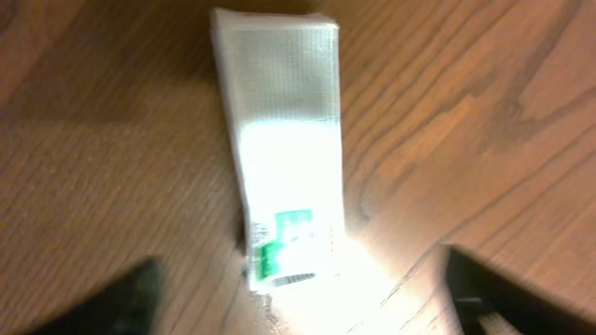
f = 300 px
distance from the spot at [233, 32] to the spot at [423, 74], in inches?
About 4 inches.
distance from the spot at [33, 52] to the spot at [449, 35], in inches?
About 8 inches.
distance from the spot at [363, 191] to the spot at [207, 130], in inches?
About 4 inches.
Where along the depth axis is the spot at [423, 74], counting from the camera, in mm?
About 163 millimetres.
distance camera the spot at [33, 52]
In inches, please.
About 5 inches.
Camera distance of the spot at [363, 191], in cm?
About 17 centimetres.
